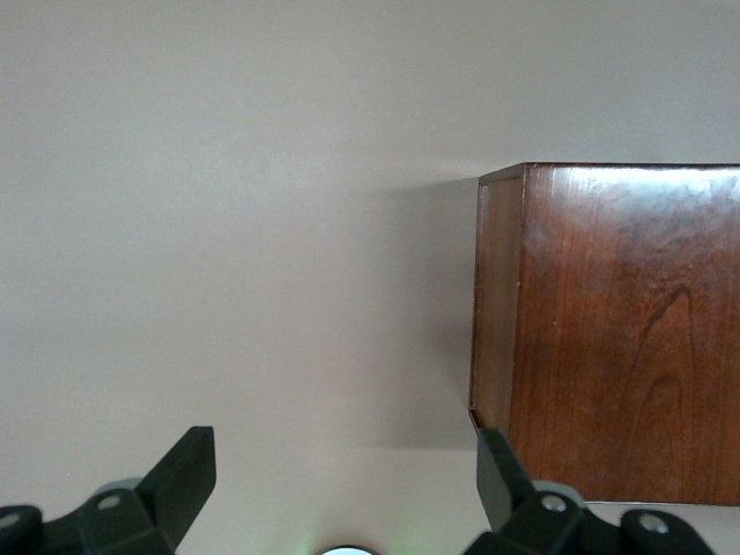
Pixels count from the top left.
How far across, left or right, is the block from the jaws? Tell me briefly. 238 mm right, roughly.
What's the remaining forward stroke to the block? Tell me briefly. 271 mm ahead.
